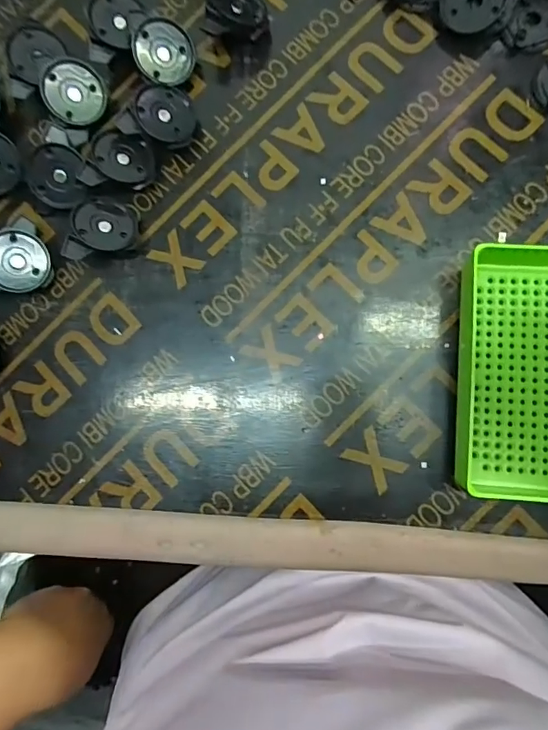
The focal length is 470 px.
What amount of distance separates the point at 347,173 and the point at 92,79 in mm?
198

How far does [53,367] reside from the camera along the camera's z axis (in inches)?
13.31

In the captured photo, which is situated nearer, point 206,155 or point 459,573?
point 459,573

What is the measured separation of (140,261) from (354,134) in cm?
17.8

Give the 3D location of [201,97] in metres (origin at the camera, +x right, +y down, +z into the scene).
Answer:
(-0.054, -0.199, 0.349)

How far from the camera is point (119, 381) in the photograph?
0.332 metres

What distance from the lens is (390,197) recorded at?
1.071 feet

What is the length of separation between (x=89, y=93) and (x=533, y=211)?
0.324 m

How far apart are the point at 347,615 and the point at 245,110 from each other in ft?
1.130

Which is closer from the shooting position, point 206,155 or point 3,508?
point 3,508

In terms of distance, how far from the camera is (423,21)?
33.8 centimetres

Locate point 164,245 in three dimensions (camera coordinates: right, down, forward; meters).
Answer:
(-0.079, -0.086, 0.339)

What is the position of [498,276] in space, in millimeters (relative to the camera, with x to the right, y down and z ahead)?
(145, -57, 303)

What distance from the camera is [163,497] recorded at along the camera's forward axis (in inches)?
12.64

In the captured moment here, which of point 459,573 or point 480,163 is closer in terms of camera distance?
point 459,573

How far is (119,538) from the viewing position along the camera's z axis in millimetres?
311

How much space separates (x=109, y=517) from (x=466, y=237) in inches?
12.01

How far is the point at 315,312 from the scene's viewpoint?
323 mm

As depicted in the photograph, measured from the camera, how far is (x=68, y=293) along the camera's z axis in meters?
0.344

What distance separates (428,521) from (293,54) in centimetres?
34.1

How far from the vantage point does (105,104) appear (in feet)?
1.127
